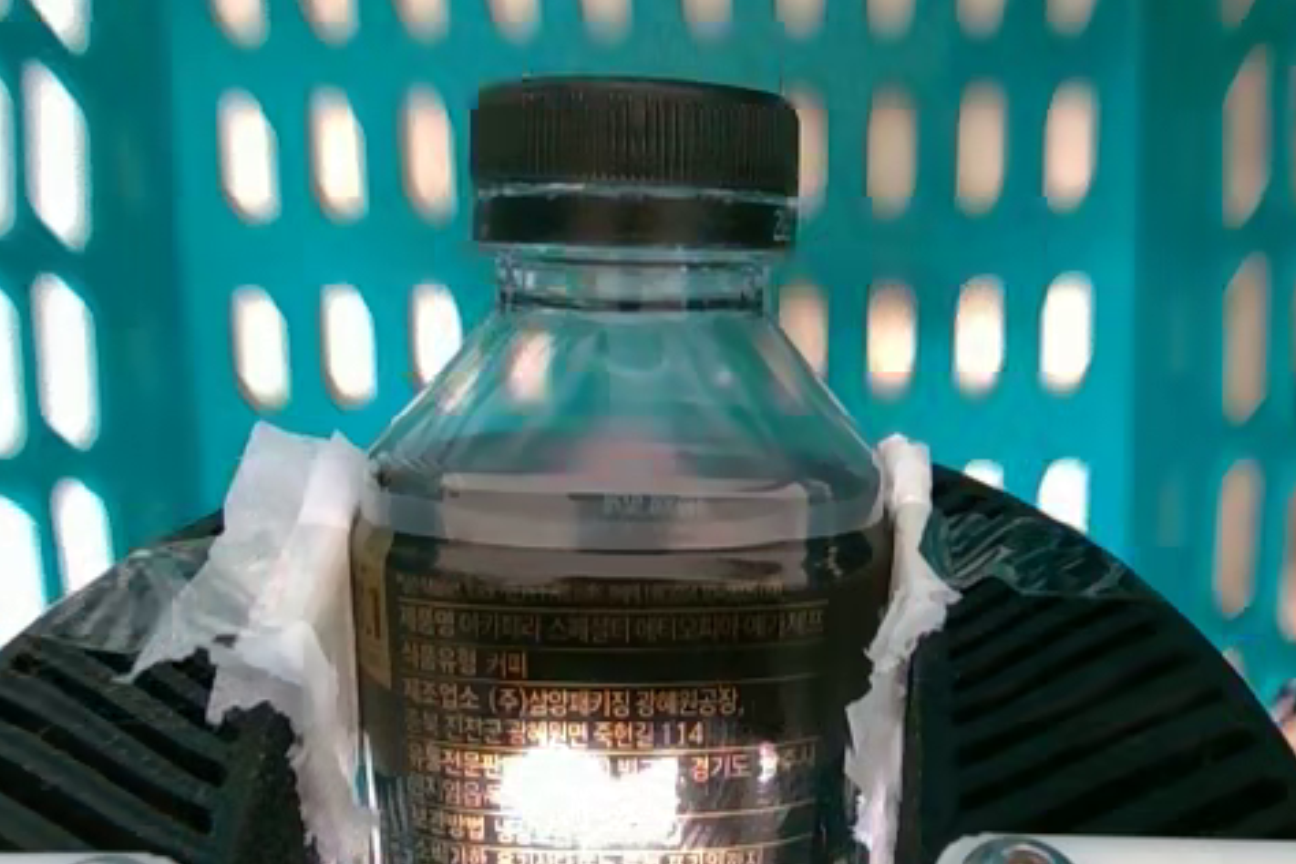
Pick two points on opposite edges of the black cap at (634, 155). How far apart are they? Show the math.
True size ≈ 1.5 cm
Edge pixels: (634, 80), (634, 244)
Apparent size = 244 - 80 = 164 px
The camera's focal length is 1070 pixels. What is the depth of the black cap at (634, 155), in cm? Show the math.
Depth = focal length · true size / apparent size = 1070 · 1.5 / 164 = 9.8 cm
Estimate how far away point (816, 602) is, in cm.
10.0
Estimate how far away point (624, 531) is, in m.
0.097
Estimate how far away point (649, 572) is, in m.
0.096
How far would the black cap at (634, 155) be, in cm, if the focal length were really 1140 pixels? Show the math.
Depth = focal length · true size / apparent size = 1140 · 1.5 / 164 = 10.4 cm
